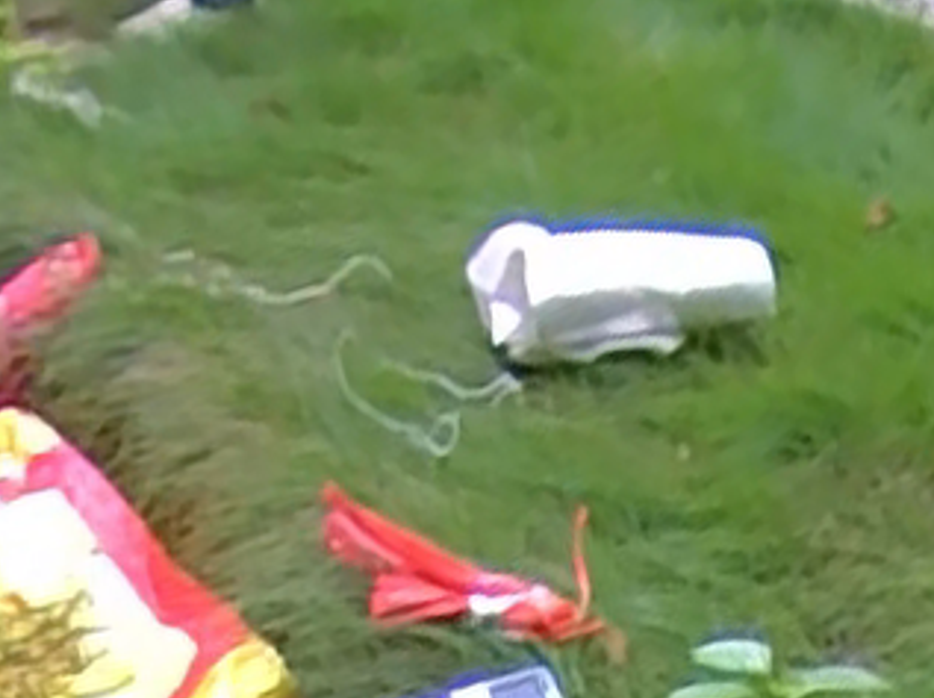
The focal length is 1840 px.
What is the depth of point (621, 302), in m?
1.843
